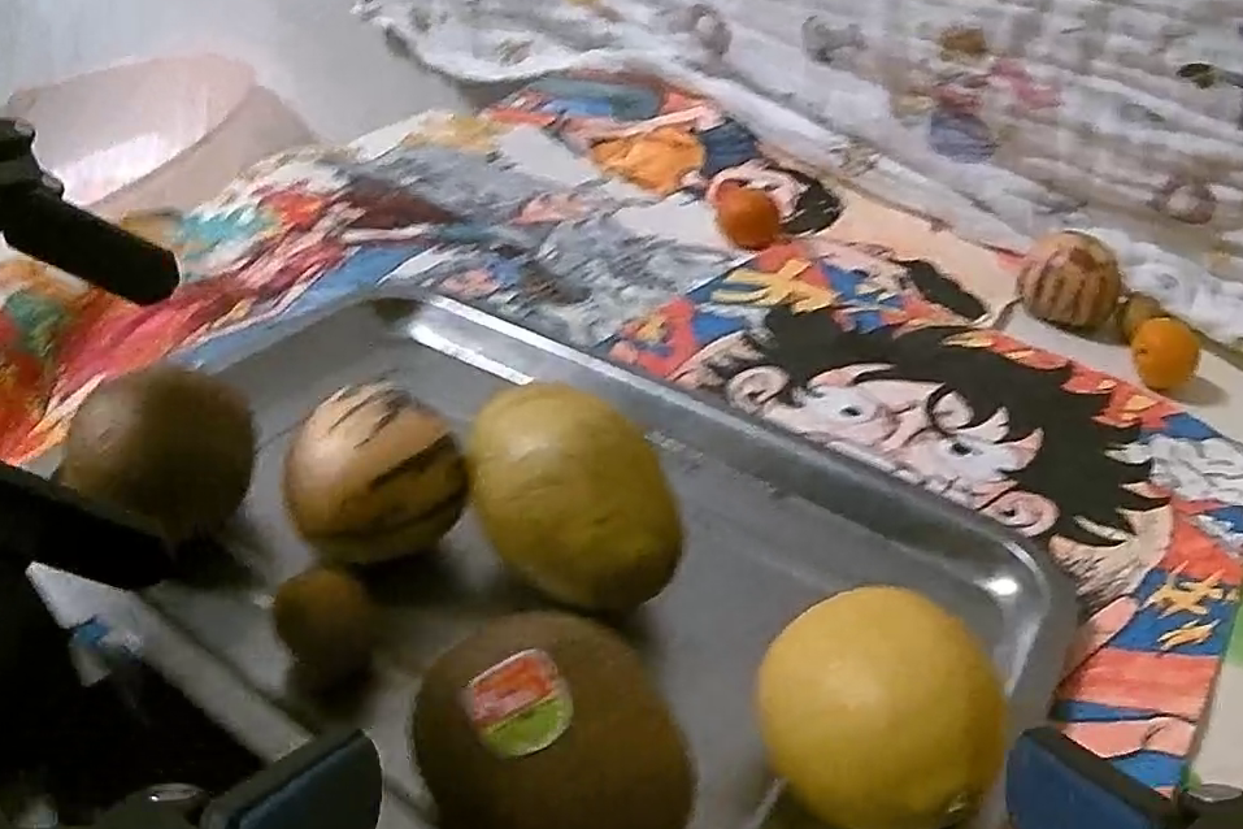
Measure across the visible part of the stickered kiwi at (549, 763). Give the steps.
Physical size: about 5.5 cm
Endpoints: (441, 823), (665, 700)
Apparent size = sqrt((665 - 441)^2 + (823 - 700)^2) = 256 px
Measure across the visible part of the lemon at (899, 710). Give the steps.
Physical size: about 5.6 cm
Endpoints: (764, 746), (1001, 683)
Apparent size = sqrt((1001 - 764)^2 + (746 - 683)^2) = 245 px
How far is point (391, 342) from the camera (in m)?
0.380
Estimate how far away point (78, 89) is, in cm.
101.9
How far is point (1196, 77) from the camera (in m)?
0.404
